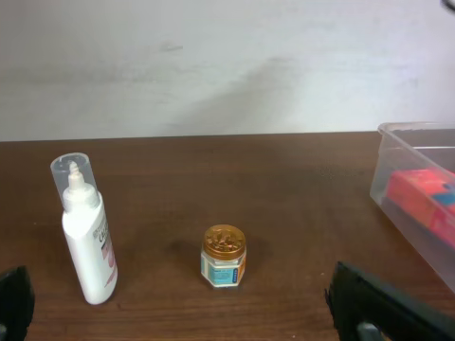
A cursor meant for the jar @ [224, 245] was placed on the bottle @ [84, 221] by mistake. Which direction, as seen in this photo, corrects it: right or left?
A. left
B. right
B.
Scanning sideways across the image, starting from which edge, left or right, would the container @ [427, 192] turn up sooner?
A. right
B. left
A.
